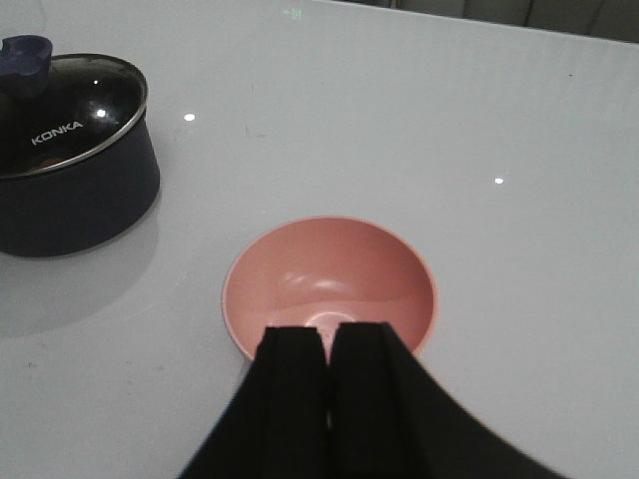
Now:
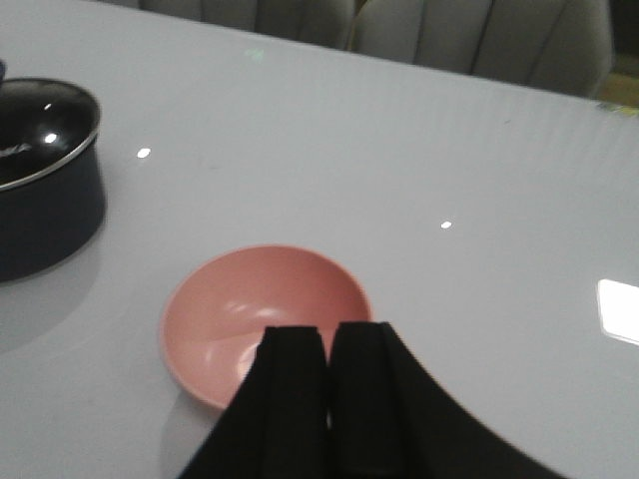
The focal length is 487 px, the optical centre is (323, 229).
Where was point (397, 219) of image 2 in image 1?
[453, 183]
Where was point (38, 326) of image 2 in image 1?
[103, 299]
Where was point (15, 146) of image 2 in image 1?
[69, 123]
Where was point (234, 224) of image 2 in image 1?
[284, 193]
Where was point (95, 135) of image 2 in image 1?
[144, 108]
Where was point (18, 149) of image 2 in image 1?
[72, 125]
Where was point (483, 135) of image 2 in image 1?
[542, 89]
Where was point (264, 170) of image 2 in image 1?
[311, 136]
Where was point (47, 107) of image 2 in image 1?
[95, 82]
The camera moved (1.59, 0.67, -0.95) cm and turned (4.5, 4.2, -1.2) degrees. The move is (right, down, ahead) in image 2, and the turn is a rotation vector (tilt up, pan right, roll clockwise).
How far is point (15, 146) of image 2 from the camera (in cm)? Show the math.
In image 1: (69, 123)
Lens distortion: small
Without the rotation = (69, 123) rotated by (-4.5, -4.2, 1.2) degrees = (28, 153)
Disparity in x = 28 - 15 = 13 px
Pixels from centre = 28 - 323 = -295 px
Depth = (focal length * move right - pixels from centre * move ahead) / disparity = (487 * 1.59 - (-295) * (-0.95)) / 13 = (774.33 - 280.25) / 13 = 494.08 / 13 = 38.0 cm
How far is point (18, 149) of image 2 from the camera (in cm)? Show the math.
In image 1: (72, 125)
Lens distortion: small
Without the rotation = (72, 125) rotated by (-4.5, -4.2, 1.2) degrees = (31, 155)
Disparity in x = 31 - 18 = 13 px
Pixels from centre = 31 - 323 = -292 px
Depth = (focal length * move right - pixels from centre * move ahead) / disparity = (487 * 1.59 - (-292) * (-0.95)) / 13 = (774.33 - 277.4) / 13 = 496.93 / 13 = 38.2 cm
